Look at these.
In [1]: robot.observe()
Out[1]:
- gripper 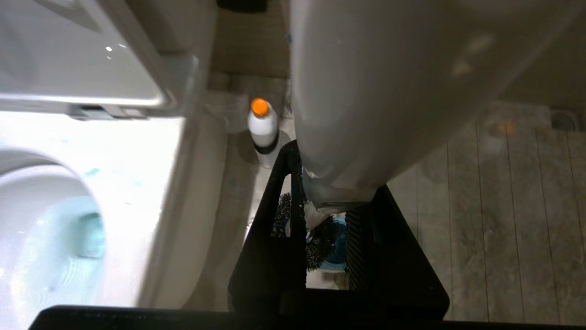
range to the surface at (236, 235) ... 736mm
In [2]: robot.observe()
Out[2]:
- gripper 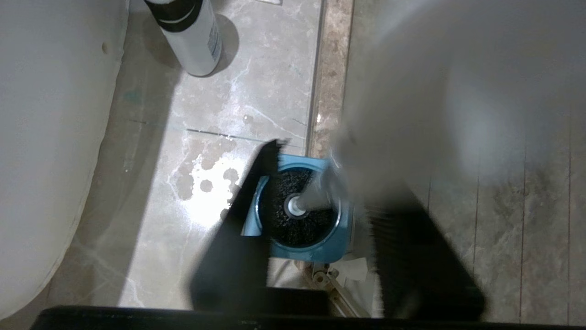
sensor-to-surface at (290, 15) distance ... 495mm
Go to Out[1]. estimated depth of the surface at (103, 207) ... 352mm
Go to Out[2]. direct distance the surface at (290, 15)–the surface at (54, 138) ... 383mm
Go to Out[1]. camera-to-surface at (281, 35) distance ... 685mm
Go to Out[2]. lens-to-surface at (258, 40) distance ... 482mm
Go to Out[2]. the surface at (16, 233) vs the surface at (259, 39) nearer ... The surface at (16, 233)
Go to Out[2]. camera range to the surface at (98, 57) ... 403mm
